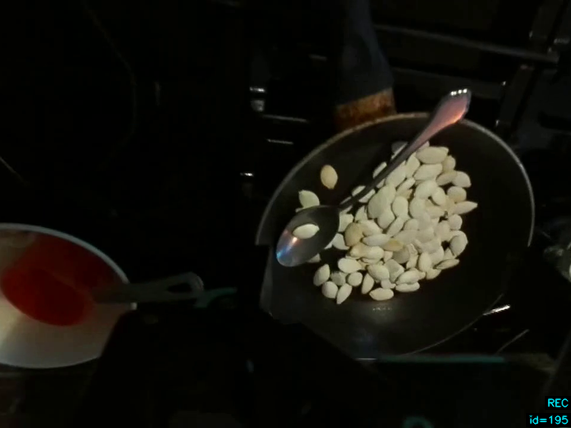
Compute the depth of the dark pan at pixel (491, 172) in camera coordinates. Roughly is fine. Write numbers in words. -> Two hundred ninety-nine millimetres
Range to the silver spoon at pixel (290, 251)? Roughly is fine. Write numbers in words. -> Three hundred twenty-two millimetres
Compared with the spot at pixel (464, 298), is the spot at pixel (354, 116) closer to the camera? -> Yes
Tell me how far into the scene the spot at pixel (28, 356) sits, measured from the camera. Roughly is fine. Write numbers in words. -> Two hundred eighty-two millimetres
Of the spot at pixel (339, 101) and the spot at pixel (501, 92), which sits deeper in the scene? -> The spot at pixel (501, 92)
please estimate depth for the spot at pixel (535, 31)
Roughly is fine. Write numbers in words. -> Three hundred two millimetres
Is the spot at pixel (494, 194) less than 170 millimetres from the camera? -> No
